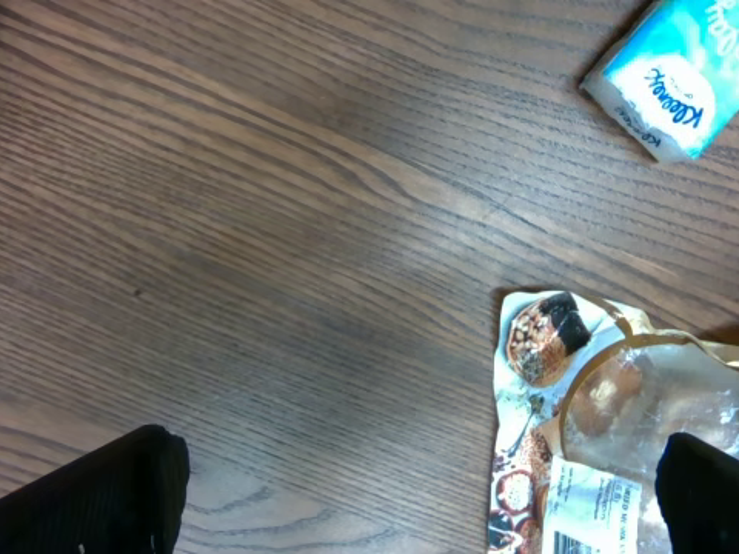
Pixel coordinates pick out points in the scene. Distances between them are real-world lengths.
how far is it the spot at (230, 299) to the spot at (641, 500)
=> 199 mm
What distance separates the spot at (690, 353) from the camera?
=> 194 mm
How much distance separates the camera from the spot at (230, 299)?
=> 226 mm
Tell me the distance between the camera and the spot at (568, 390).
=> 221 mm
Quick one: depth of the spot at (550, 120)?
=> 209 mm
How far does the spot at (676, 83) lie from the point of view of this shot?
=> 178 mm
